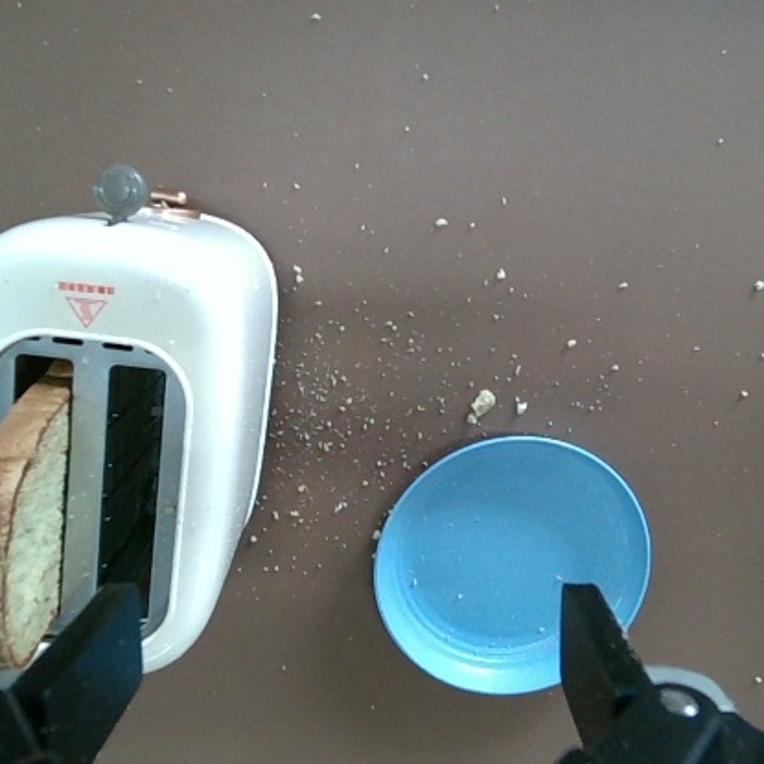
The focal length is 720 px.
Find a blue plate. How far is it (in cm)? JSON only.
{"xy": [516, 516], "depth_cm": 51.3}
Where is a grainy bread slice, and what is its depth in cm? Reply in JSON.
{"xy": [10, 520], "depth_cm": 26.0}
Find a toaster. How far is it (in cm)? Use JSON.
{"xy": [148, 293], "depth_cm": 31.0}
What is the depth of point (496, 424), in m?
0.51
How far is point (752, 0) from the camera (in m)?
0.47
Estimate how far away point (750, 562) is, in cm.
54.2
